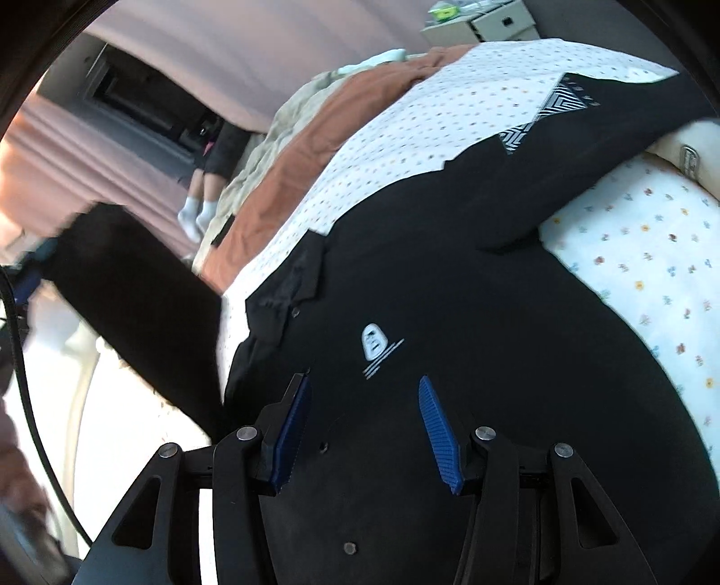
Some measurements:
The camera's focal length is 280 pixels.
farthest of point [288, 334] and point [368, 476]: point [288, 334]
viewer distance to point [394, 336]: 237 millimeters
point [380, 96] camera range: 461 millimeters
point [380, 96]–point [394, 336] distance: 528 millimeters
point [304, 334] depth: 340 millimeters
